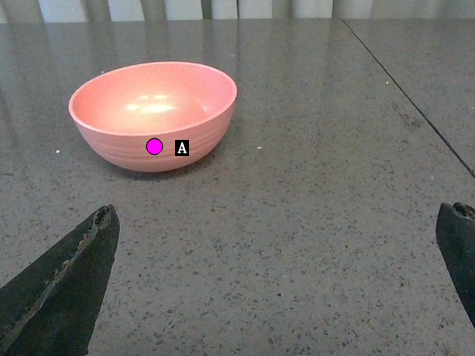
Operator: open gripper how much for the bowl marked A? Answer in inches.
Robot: ~4.5 inches.
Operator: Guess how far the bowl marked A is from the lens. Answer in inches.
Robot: ~10.9 inches.
